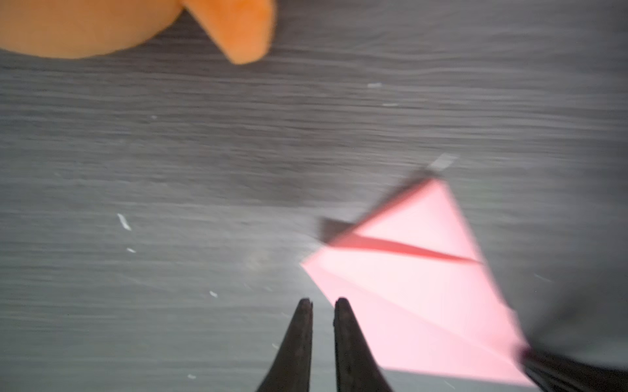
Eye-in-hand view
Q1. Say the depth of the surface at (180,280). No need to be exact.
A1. The distance from the camera to the surface at (180,280) is 0.14 m.

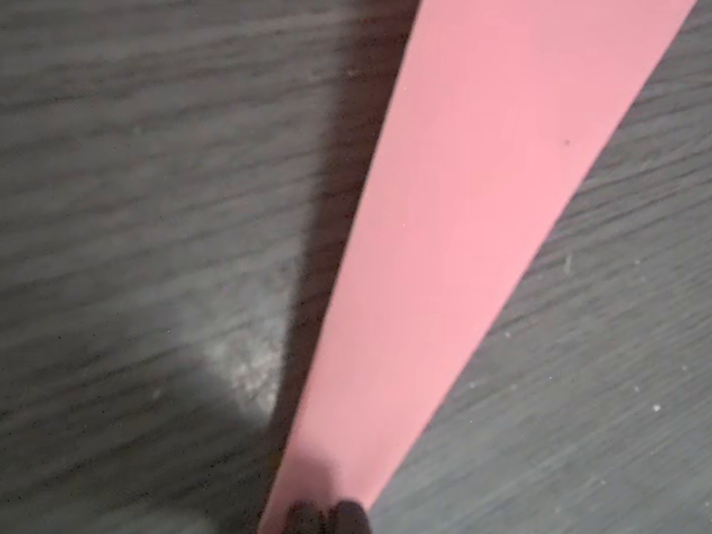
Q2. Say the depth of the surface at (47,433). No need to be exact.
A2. The distance from the camera to the surface at (47,433) is 0.08 m.

